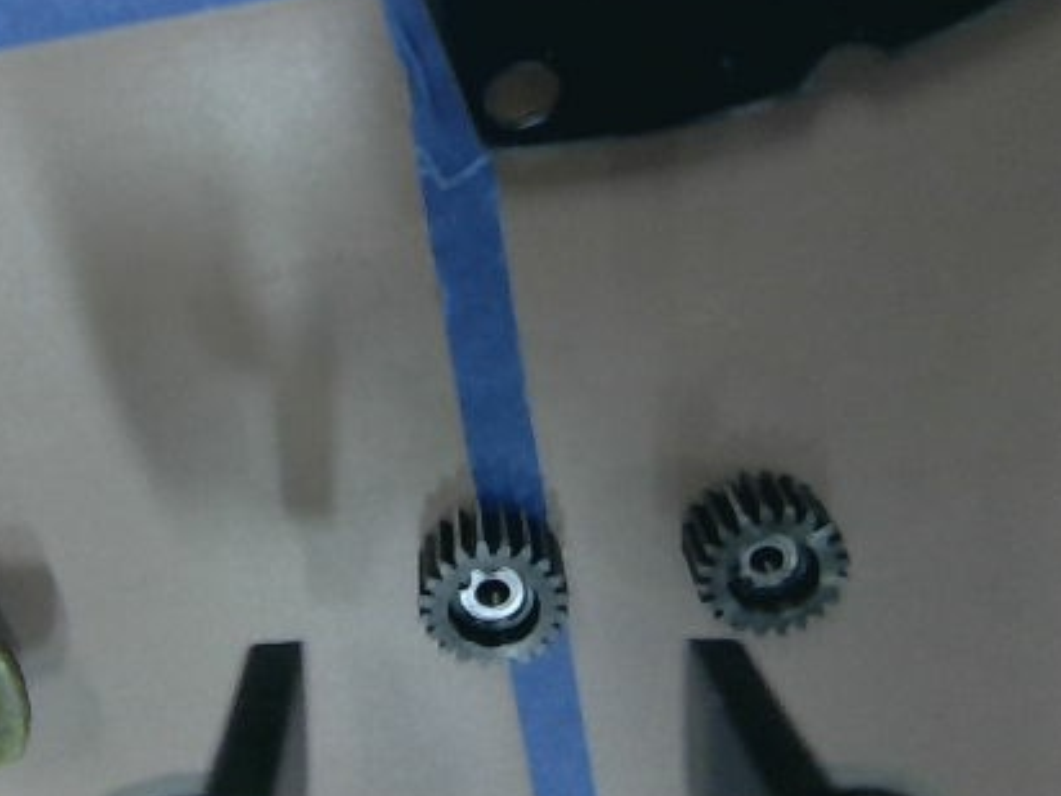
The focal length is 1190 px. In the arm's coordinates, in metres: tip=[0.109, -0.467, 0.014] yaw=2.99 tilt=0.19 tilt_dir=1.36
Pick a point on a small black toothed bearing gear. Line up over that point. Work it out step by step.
Small black toothed bearing gear: pixel (495, 583)
Where the gripper would land: (487, 638)
Error right in the picture ≈ 0.001 m
Error up in the picture ≈ 0.007 m
Picture right, in the arm's axes = (cos(yaw), sin(yaw)) = (cos(2.99), sin(2.99)) = (-0.989, 0.151)
Picture up, in the arm's axes = (-sin(yaw), cos(yaw)) = (-0.151, -0.989)
Move = error right × picture right + error up × picture up = 0.001 × (-0.989, 0.151) + 0.007 × (-0.151, -0.989) = (-0.002, -0.007) m
Target = tip + move = (0.109, -0.467) + (-0.002, -0.007) = (0.107, -0.474) m
Distance to move = √((-0.002)² + (-0.007)²) = 0.007 m
Lined up before the move (within 0.02 m)? 0.007 < 0.02, so yes
